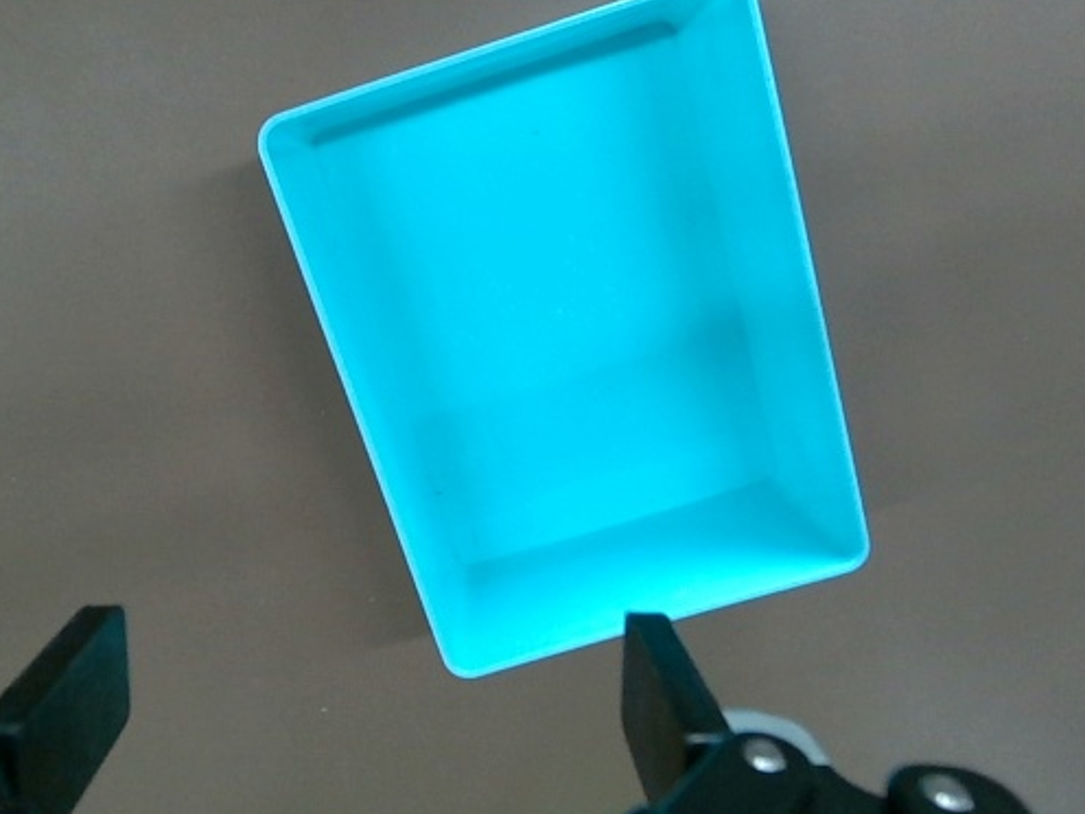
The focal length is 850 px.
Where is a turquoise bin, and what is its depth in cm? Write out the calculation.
Pixel: (499, 53)
Edges: (350, 405), (812, 262)
Size in pixels = √((812 − 350)² + (405 − 262)²) = 484 px
Physical size ≈ 23.7 cm
Depth = focal length × physical size / size in pixels = 850 × 23.7 / 484 = 41.6 cm
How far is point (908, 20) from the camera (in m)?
0.487
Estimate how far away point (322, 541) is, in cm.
55.8
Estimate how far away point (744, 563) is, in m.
0.474
